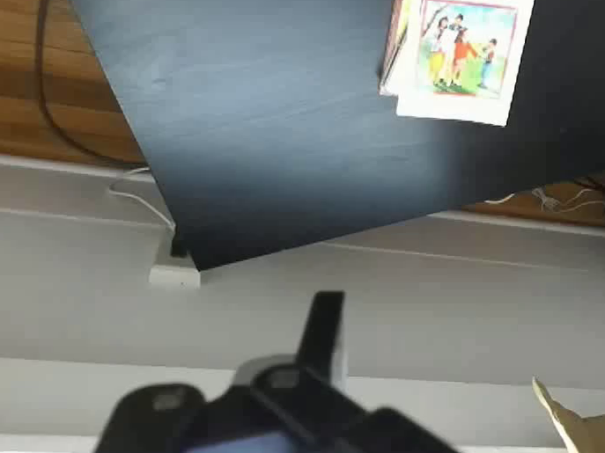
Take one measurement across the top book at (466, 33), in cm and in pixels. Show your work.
Physical size: about 15.5 cm
Edges: (391, 20), (524, 44)
Size in pixels = sqrt((524 - 391)^2 + (44 - 20)^2) = 135 px
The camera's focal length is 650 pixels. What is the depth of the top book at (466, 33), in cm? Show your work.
Depth = focal length * physical size / size in pixels = 650 * 15.5 / 135 = 74.6 cm
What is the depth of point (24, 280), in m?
0.989
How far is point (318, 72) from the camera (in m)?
0.773
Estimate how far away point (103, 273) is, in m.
1.047
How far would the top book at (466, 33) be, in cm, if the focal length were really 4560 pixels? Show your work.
Depth = focal length * physical size / size in pixels = 4560 * 15.5 / 135 = 523.6 cm
